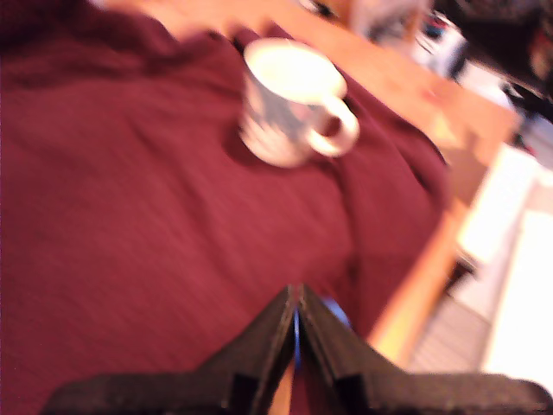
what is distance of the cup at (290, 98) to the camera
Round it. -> 32cm.
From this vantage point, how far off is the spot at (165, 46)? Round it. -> 43cm.
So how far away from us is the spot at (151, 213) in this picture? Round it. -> 30cm.
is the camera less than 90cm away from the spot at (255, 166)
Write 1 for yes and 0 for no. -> 1
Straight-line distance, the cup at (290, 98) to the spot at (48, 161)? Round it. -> 20cm.
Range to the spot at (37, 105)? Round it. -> 36cm.
